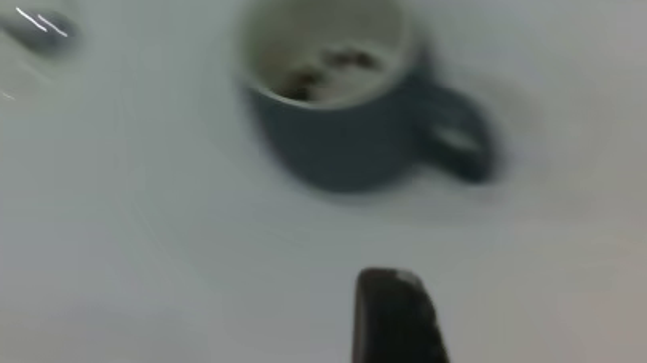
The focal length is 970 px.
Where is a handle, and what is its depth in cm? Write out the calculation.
Pixel: (457, 135)
Edges: (424, 139), (492, 128)
Span in the image = √((492 − 424)² + (139 − 128)²) = 69 px
Actual span ≈ 2.7 cm
Distance = focal length × actual span / span in the image = 970 × 2.7 / 69 = 38.0 cm
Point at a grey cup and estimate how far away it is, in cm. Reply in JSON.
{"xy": [358, 141], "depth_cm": 39.1}
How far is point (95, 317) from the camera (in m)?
0.439
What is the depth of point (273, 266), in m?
0.428
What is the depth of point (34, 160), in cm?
48.2
